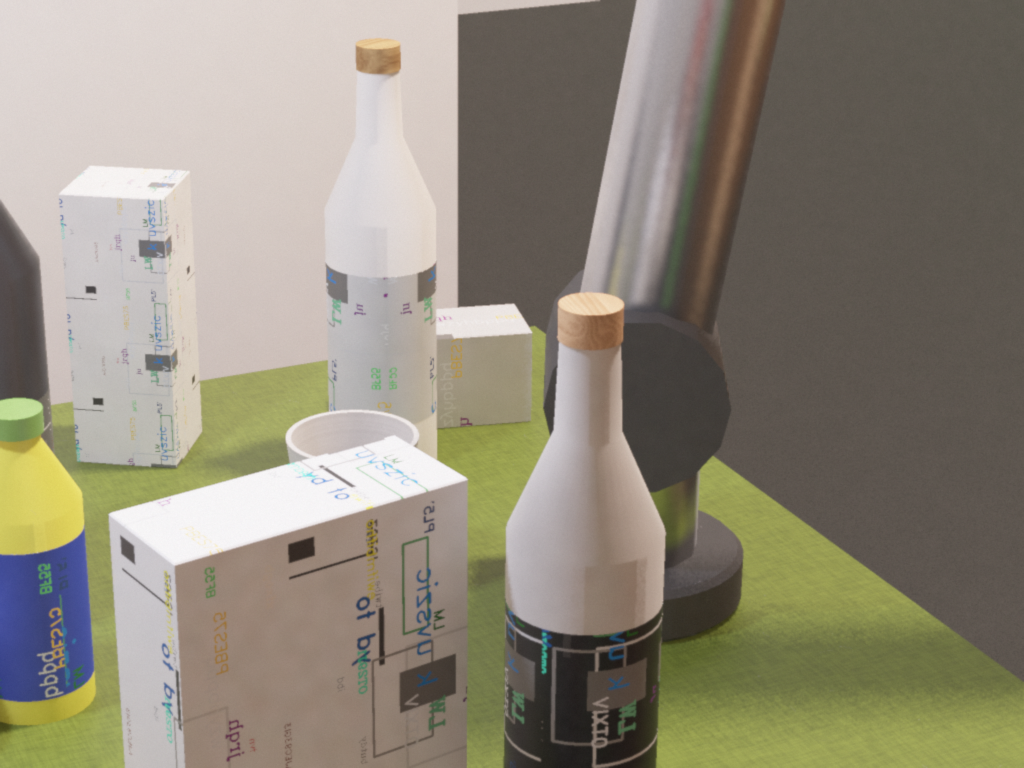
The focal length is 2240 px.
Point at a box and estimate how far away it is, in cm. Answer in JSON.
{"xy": [131, 315], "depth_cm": 154.0}
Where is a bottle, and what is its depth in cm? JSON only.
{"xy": [584, 572], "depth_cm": 103.6}
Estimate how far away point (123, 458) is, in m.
1.583
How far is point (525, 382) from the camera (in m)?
1.651
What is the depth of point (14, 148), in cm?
179.2
